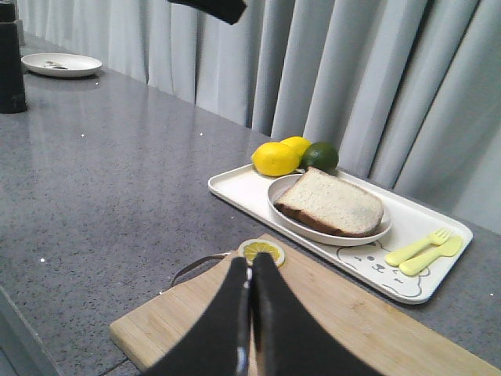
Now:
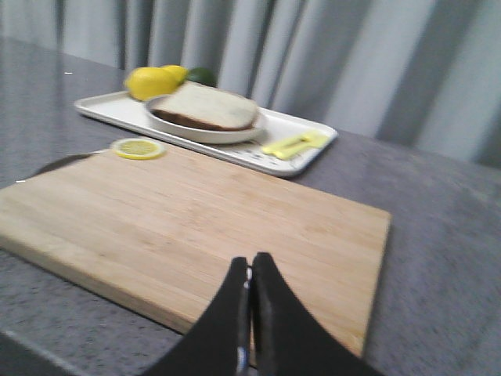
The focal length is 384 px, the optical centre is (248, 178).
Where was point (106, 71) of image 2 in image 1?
[234, 131]
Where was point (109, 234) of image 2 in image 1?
out of view
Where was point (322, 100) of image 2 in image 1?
[457, 184]
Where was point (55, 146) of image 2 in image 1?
[188, 237]
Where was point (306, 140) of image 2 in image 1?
[437, 245]
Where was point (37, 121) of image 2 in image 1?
[174, 201]
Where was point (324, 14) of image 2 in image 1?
[470, 99]
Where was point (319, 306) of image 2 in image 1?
out of view
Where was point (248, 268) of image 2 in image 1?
on the gripper
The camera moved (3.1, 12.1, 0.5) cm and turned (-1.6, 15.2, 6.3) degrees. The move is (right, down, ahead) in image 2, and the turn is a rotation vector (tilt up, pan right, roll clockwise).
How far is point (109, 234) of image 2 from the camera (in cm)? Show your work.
In image 1: out of view, so can't triangulate
Depth ≈ 30.6 cm
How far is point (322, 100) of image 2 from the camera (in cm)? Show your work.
In image 1: (457, 184)
Lens distortion: small
Without the rotation = (457, 184) rotated by (1.6, -15.2, -6.3) degrees = (338, 158)
Parallax in y = 158 - 100 = 58 px
Pixels from centre = 158 - 178 = -20 px
Depth = (focal length * move down - pixels from centre * move ahead) / parallax = (384 * 12.1 - (-20) * 0.5) / 58 = (4646.4 - (-10)) / 58 = 4656.4 / 58 = 80.3 cm
